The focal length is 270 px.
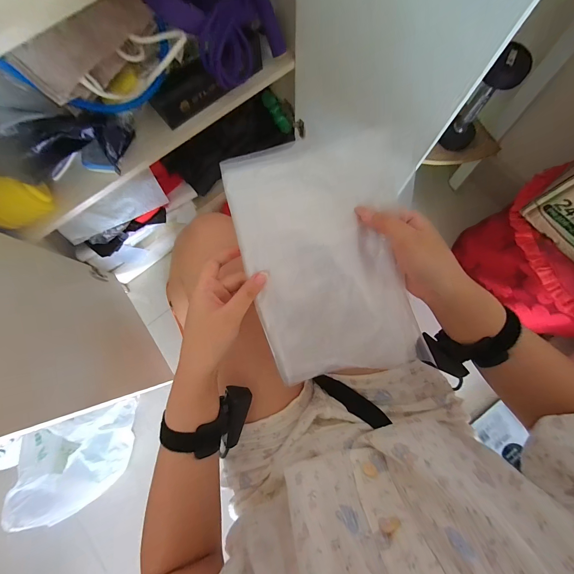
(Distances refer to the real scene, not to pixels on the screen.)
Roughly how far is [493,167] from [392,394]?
2.657ft

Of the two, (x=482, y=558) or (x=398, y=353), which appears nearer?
(x=482, y=558)

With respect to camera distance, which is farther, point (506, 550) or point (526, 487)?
point (526, 487)

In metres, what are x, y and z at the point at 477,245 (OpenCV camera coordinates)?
(0.515, -0.111, 0.739)

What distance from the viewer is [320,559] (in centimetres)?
19.4

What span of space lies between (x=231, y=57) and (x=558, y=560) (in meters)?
0.761

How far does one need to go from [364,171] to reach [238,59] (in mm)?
457

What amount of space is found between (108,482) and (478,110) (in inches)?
50.89

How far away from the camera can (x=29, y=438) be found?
644 mm

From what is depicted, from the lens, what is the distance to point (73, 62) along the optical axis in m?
0.422

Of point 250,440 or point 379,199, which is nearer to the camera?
point 379,199

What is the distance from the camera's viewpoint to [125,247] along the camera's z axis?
0.749 m

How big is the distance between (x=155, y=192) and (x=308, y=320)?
1.861 feet

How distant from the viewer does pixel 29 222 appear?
517 millimetres

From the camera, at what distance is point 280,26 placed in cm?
57.7

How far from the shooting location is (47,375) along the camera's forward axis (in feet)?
1.503

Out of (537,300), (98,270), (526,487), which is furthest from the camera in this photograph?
(98,270)

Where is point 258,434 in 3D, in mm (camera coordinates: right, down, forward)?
(-39, 203, 378)

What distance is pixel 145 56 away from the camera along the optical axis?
1.585 feet

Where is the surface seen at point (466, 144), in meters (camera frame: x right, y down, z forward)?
(0.467, -0.371, 0.714)

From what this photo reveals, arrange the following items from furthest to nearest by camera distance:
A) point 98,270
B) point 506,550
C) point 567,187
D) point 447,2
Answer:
point 98,270, point 567,187, point 447,2, point 506,550

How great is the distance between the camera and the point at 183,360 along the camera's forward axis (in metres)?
0.270

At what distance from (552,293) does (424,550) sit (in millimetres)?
565
